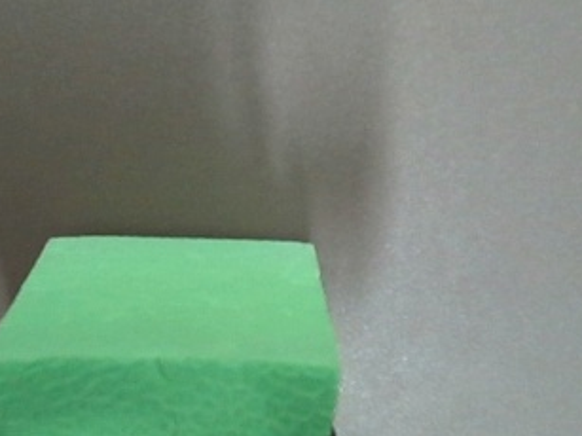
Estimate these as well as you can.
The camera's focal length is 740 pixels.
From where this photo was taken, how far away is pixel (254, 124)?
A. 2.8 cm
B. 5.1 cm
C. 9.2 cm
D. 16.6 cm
D.

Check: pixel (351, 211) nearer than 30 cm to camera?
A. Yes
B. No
A.

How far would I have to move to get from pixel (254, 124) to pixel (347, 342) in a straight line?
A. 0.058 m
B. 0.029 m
A.

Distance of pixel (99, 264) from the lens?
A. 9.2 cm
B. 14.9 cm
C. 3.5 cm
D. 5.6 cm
B.

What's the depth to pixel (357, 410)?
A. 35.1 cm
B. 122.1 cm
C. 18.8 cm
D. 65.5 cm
C.

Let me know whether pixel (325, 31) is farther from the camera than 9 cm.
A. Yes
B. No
A.

